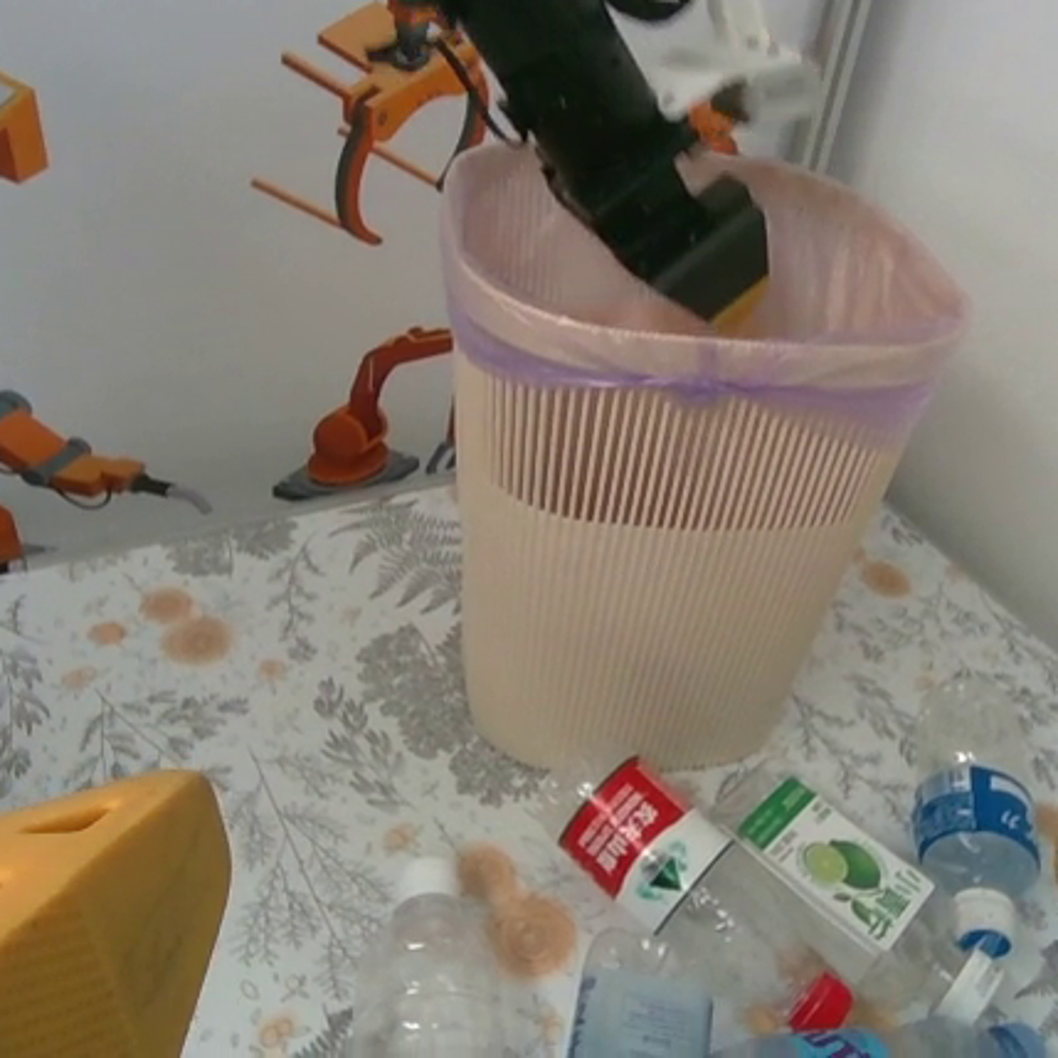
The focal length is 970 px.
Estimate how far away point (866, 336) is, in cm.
55.5
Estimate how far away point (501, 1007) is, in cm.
45.6
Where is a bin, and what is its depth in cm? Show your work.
Position in the image: (684, 541)
Edge pixels: (460, 452), (899, 460)
Apparent size = sqrt((899 - 460)**2 + (460 - 452)**2) = 439 px
Actual size ~ 21.3 cm
Depth = focal length * actual size / apparent size = 970 * 21.3 / 439 = 47.1 cm
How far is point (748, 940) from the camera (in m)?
0.49
